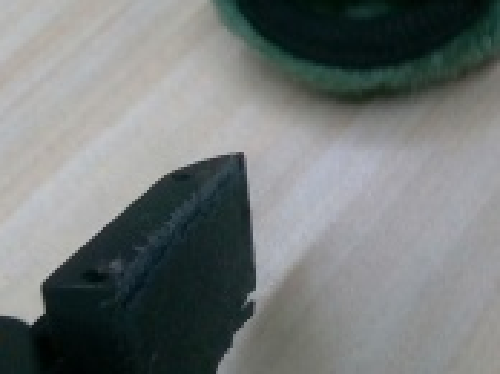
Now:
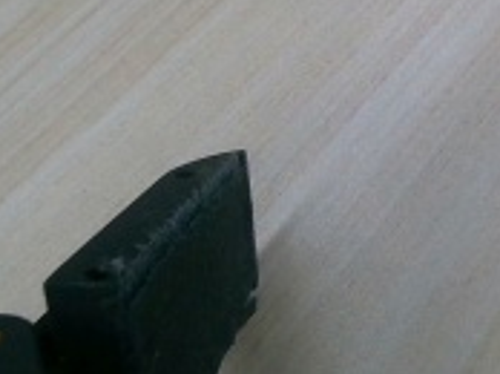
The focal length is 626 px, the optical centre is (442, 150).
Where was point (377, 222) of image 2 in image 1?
[373, 221]
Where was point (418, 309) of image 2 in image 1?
[409, 301]
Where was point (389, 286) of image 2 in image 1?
[383, 279]
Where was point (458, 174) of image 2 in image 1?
[449, 176]
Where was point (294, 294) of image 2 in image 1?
[295, 286]
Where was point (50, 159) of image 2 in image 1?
[70, 159]
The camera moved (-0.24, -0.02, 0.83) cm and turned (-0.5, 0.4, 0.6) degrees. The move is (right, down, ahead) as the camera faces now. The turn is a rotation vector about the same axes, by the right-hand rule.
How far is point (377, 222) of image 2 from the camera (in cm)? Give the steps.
Same point in image 1: (373, 221)
Lens distortion: small
Corrected for the turn = (373, 221) rotated by (0.5, -0.4, -0.6) degrees = (369, 216)
Parallax in x = 369 − 377 = -8 px, too small to triangulate
Depth by eye ≈ 10.9 cm
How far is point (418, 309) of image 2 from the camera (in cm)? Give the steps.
Same point in image 1: (409, 301)
Lens distortion: small
Corrected for the turn = (409, 301) rotated by (0.5, -0.4, -0.6) degrees = (406, 296)
Parallax in y = 296 − 309 = -13 px
Pixels from centre = 296 − 150 = 146 px
Depth = (focal length × move down − pixels from centre × move ahead) / parallax = (626 × (-0.02) − 146 × 0.83) / (-13) = (-12.52 − 121.18) / (-13) = -133.7 / (-13) = 10.3 cm
